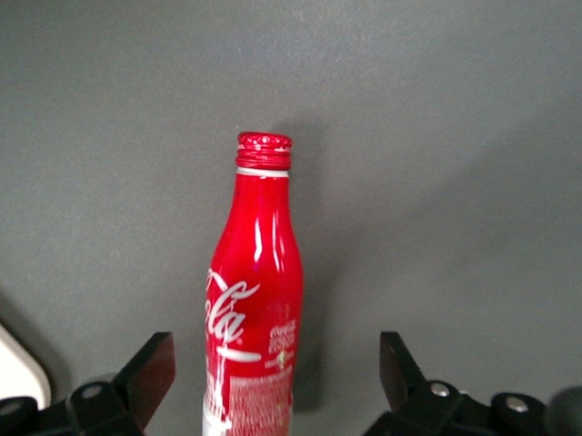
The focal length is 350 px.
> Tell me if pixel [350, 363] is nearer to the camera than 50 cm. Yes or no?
Yes
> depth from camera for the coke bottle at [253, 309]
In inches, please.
6.4 in, roughly.
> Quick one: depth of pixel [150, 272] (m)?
0.215 m or so.
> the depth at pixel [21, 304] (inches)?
The camera is 8.6 in from pixel [21, 304].
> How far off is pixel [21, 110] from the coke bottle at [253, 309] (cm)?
roughly 17.8 cm
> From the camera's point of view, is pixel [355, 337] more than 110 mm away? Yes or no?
Yes
